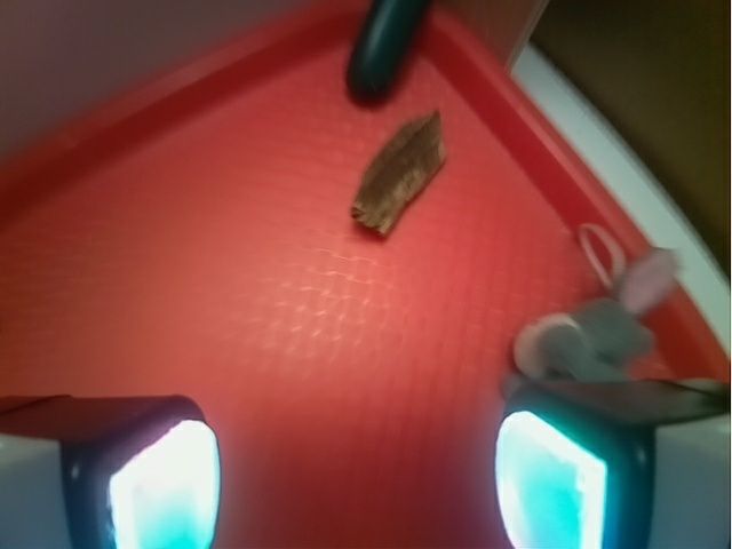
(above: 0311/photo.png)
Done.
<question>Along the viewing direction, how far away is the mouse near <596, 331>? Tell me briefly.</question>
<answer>4.8 inches.</answer>
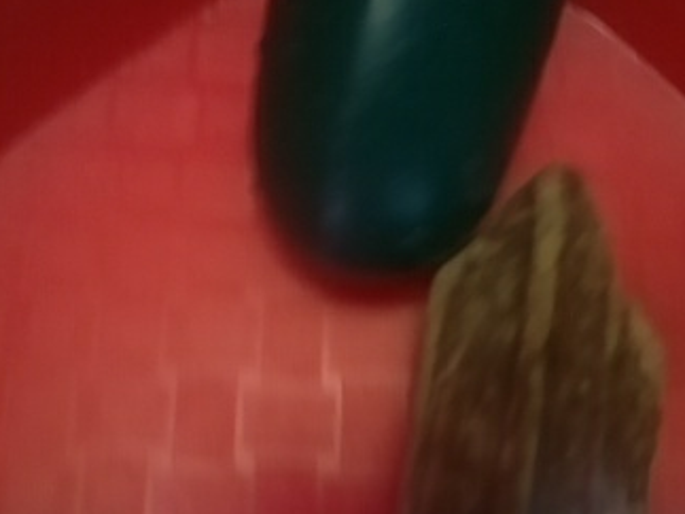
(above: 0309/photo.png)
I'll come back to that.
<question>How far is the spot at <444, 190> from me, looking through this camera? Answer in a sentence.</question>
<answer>I'd say 2.6 inches.</answer>
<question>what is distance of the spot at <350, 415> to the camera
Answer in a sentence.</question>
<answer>It's roughly 2.6 inches from the lens.</answer>
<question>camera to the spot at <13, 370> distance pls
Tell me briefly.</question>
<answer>2.5 inches, roughly.</answer>
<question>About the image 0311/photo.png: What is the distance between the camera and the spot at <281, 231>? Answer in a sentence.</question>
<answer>It's about 6.4 inches away.</answer>
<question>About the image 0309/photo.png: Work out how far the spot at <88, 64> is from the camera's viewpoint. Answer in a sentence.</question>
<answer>It's 3.0 inches away.</answer>
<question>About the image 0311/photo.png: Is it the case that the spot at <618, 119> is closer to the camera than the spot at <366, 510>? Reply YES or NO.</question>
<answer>NO</answer>
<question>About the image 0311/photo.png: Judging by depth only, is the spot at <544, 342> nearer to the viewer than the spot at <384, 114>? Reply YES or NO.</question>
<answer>YES</answer>
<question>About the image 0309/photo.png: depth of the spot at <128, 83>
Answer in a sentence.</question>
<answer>The camera is 3.0 inches from the spot at <128, 83>.</answer>
